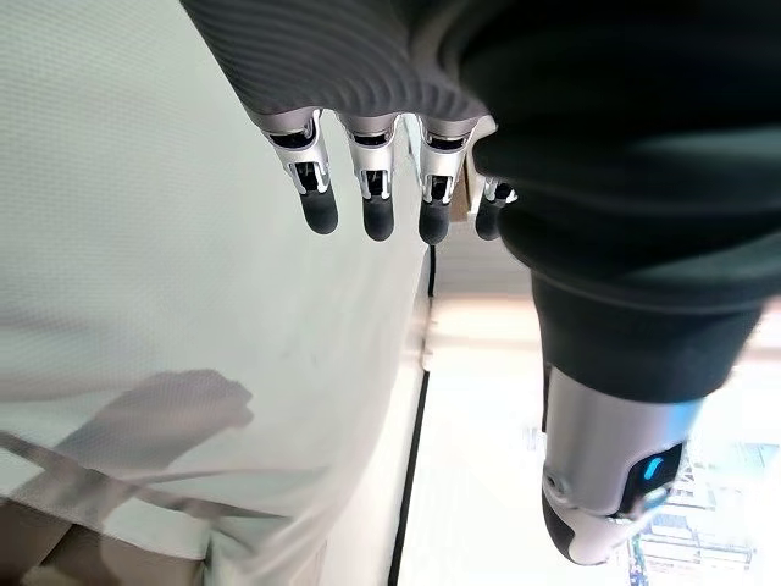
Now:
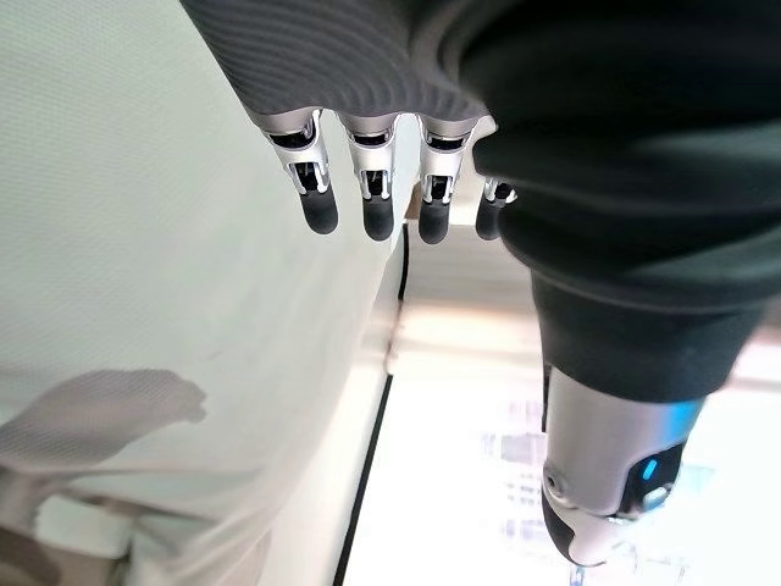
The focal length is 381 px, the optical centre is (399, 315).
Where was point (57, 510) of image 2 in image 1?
[148, 514]
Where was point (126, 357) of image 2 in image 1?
[205, 362]
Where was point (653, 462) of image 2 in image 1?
on the gripper
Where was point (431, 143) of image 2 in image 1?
on the gripper
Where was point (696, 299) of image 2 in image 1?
on the gripper
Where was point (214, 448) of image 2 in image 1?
[282, 448]
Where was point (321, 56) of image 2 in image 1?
on the gripper
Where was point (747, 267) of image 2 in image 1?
on the gripper
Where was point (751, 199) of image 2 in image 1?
on the gripper
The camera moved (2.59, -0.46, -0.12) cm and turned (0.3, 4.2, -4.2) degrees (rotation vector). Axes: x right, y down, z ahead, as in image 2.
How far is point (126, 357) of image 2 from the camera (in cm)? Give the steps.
Match in image 1: (205, 362)
Lens distortion: small
Without the rotation = (205, 362) rotated by (-0.3, -4.2, 4.2) degrees = (165, 350)
Parallax in x = 165 - 126 = 39 px
Pixels from centre = 165 - 399 = -234 px
Depth = (focal length · move right - pixels from centre · move ahead) / parallax = (381 · 2.59 - (-234) · (-0.12)) / 39 = (986.79 - 28.08) / 39 = 958.71 / 39 = 24.6 cm
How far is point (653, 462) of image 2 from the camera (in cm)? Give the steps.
Match in image 1: it moves with the camera, so can't triangulate
Depth by eye ≈ 8.0 cm
